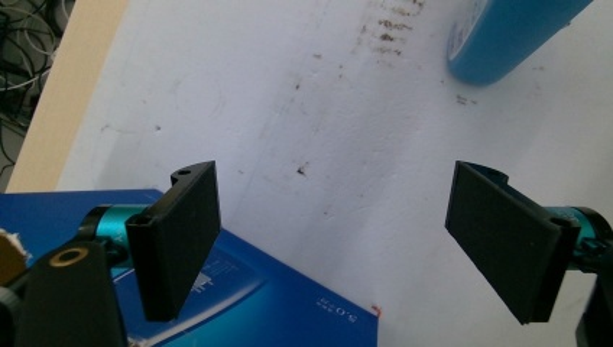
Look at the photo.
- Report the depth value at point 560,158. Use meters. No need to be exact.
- 0.23 meters.
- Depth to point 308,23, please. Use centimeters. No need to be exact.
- 28 centimeters.
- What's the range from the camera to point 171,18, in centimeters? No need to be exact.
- 31 centimeters.
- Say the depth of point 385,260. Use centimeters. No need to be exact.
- 26 centimeters.
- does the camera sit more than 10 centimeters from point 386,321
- Yes.
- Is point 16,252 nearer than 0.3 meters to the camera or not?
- Yes.
